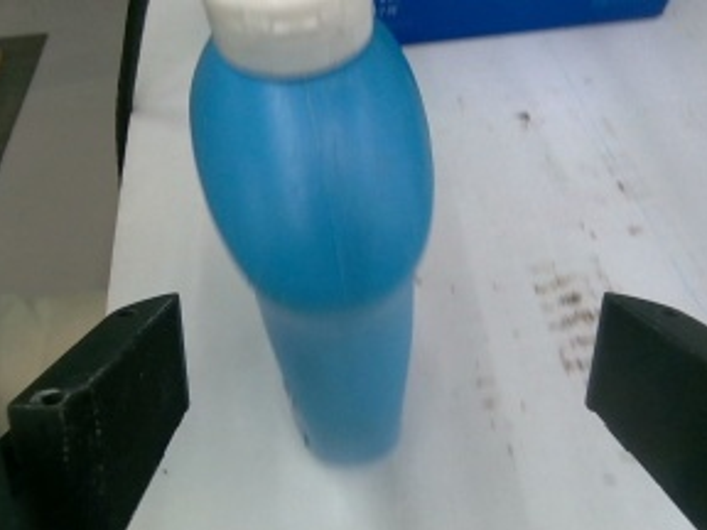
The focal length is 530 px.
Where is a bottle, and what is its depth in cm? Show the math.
Position in the image: (322, 222)
Edge pixels: (219, 231), (428, 231)
Size in pixels = 428 - 219 = 209 px
Actual size ≈ 4.4 cm
Distance from the camera = focal length × actual size / size in pixels = 530 × 4.4 / 209 = 11.2 cm
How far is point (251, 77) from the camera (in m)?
0.100
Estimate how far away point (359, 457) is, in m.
0.219
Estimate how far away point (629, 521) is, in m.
0.212
